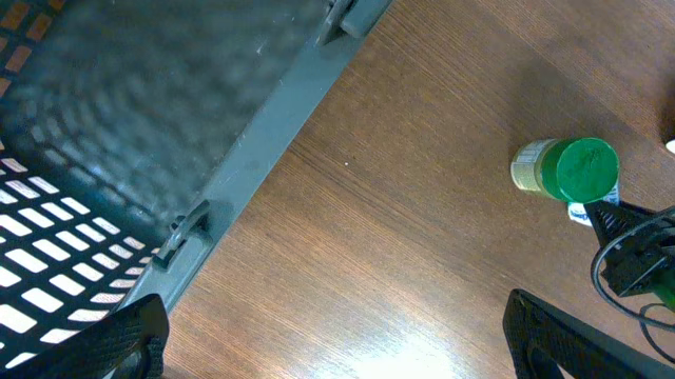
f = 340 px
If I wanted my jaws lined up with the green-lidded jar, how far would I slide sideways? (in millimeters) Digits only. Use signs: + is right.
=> 224
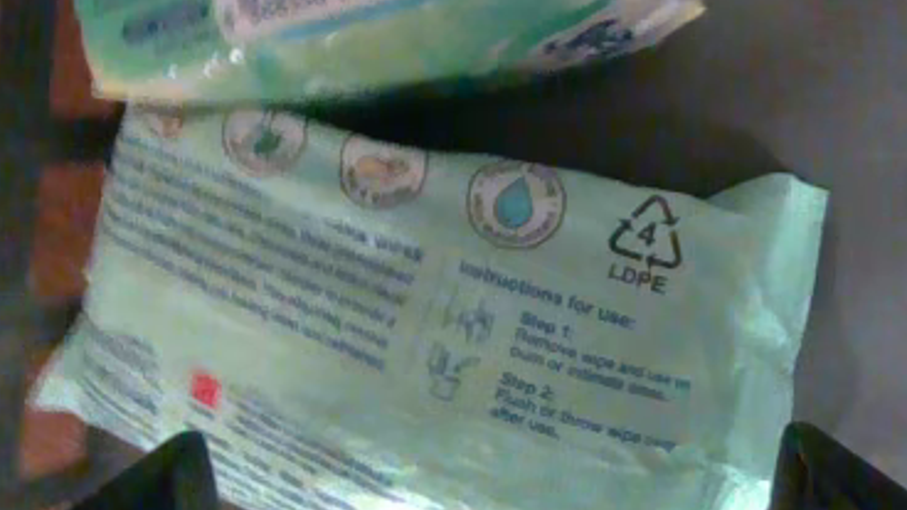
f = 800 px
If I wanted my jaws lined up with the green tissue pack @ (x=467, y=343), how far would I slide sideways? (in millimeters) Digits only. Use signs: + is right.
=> -4
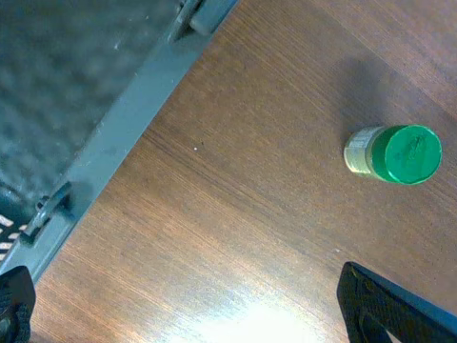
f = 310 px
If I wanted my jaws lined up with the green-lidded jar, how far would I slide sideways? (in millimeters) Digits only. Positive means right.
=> 224
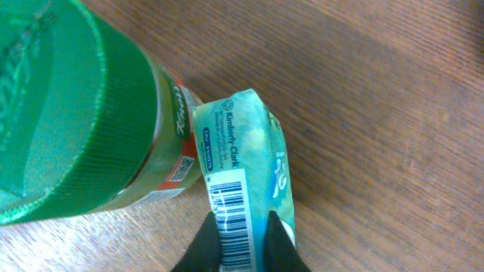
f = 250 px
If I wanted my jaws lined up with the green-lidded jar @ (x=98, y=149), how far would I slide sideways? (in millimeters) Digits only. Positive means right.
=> -34
